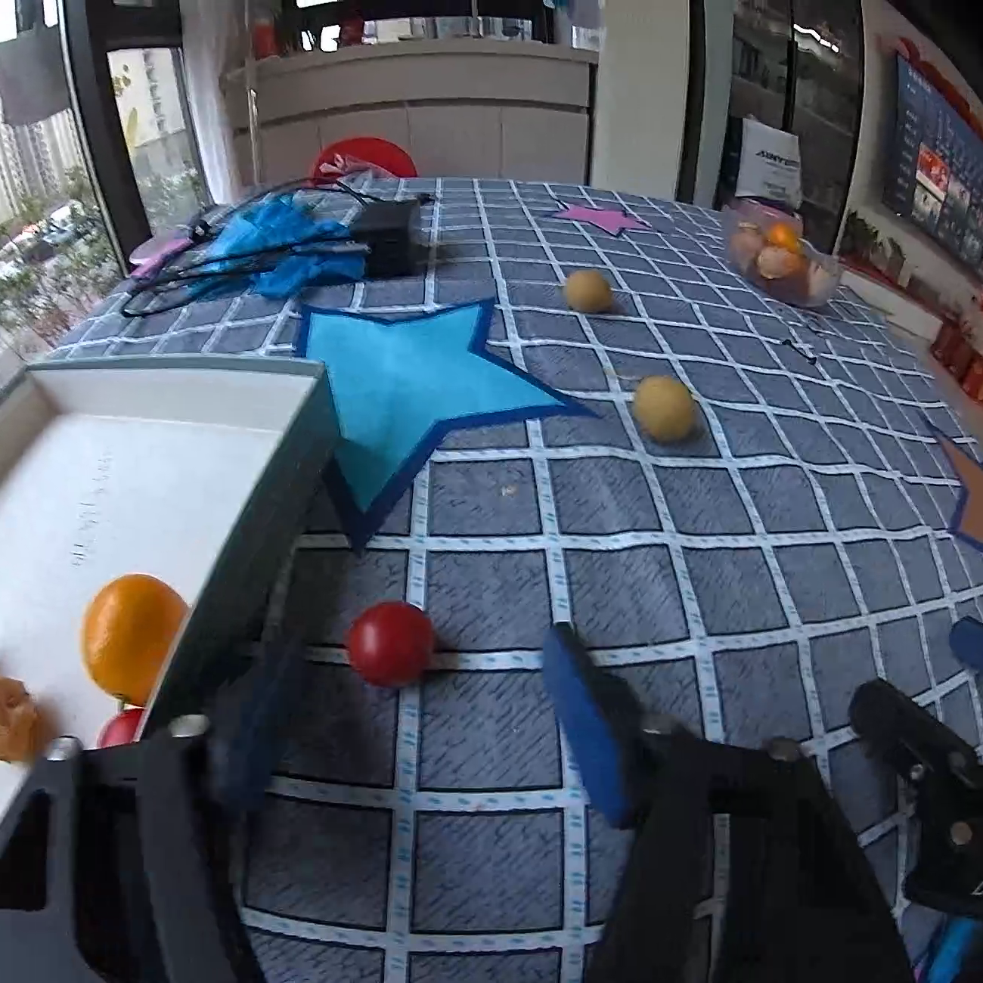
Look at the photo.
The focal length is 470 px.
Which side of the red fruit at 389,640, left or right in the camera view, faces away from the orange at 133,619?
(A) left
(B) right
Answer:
B
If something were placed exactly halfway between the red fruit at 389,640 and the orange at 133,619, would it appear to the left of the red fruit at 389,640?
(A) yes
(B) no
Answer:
A
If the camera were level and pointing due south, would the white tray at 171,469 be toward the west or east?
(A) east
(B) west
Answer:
A
